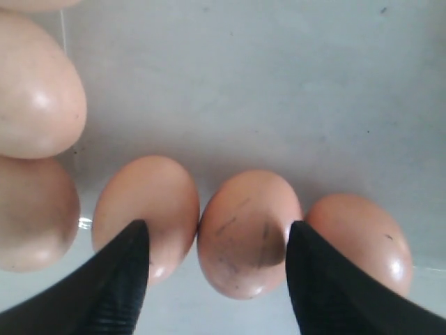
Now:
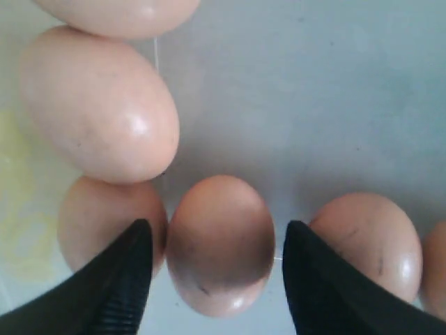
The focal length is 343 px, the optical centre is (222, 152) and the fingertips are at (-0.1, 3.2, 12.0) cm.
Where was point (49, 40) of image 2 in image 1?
out of view
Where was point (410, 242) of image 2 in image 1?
[292, 209]
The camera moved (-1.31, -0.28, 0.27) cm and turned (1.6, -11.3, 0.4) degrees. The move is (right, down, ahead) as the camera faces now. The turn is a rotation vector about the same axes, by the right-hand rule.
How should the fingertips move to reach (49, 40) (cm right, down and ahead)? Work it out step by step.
Match in image 1: out of view, so can't triangulate
Depth: about 10.4 cm
Right of the camera = (x - centre x) * depth / focal length = (49 - 222) * 10.4 / 343 = -5.2 cm
Down from the camera = (y - centre y) * depth / focal length = (40 - 152) * 10.4 / 343 = -3.4 cm
From the fingertips = (right, down, depth) - fingertips = (-5.2, -3.4, 10.4) - (-0.1, 3.2, 12.0) = (-5.1, -6.6, -1.6) cm
Would the fingertips close on that exact spot? no
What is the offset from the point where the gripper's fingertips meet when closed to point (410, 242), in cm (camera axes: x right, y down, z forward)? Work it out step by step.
Match in image 1: (292, 209)
Lens distortion: small
Without the rotation = (292, 209) rotated by (-1.6, 11.3, -0.4) degrees = (367, 222)
Parallax in x = 367 - 410 = -43 px
Pixels from centre = 367 - 222 = 145 px
Depth = (focal length * move right - pixels from centre * move ahead) / parallax = (343 * (-1.31) - 145 * 0.27) / (-43) = (-449.33 - 39.15) / (-43) = -488.48 / (-43) = 11.4 cm
Right of the camera = (x - centre x) * depth / focal length = (410 - 222) * 11.4 / 343 = 6.2 cm
Down from the camera = (y - centre y) * depth / focal length = (242 - 152) * 11.4 / 343 = 3.0 cm
From the fingertips = (right, down, depth) - fingertips = (6.2, 3.0, 11.4) - (-0.1, 3.2, 12.0) = (6.3, -0.2, -0.6) cm
Would the fingertips close on that exact spot? no
